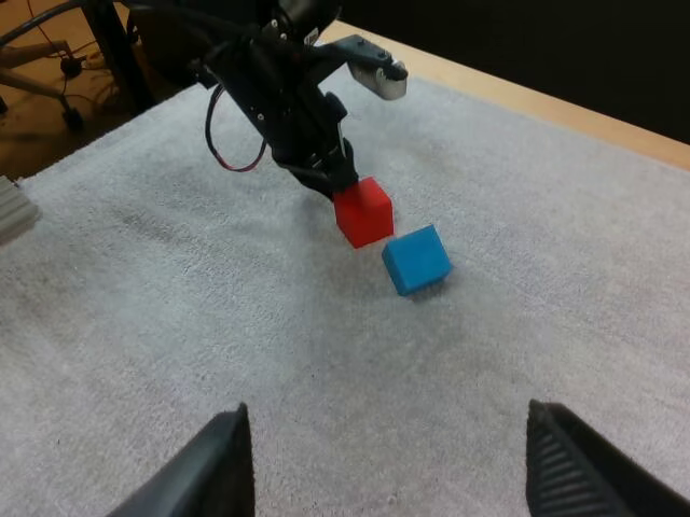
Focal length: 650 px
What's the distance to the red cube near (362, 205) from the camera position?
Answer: The red cube near (362, 205) sits about 52.2 centimeters away.
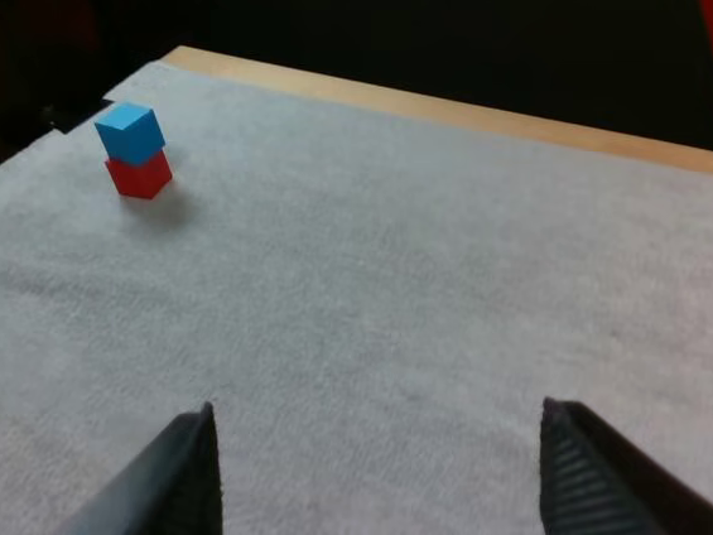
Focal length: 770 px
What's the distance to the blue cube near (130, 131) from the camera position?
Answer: The blue cube near (130, 131) sits about 69.4 centimeters away.
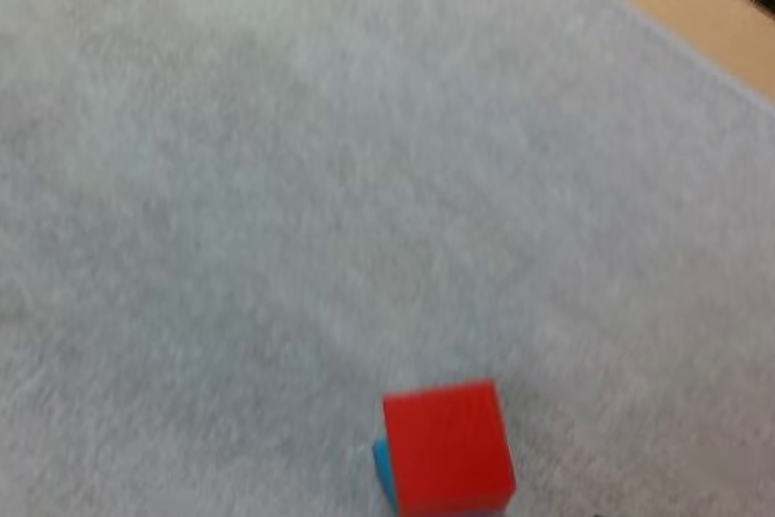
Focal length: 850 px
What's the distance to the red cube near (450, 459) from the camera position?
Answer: The red cube near (450, 459) sits about 28.1 centimeters away.
